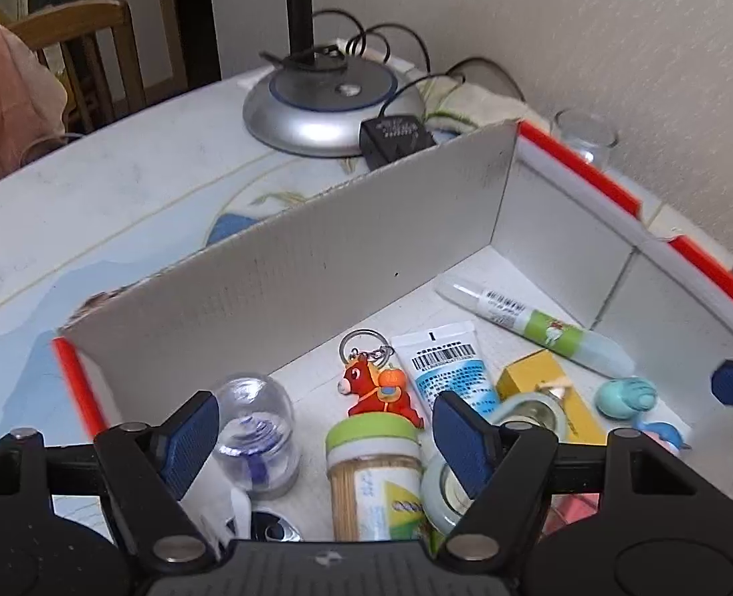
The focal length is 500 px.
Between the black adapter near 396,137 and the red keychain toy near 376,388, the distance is 21.2 cm.
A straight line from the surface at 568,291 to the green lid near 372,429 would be 17.5 cm long.
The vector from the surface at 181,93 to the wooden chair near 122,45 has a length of 125.2 cm.
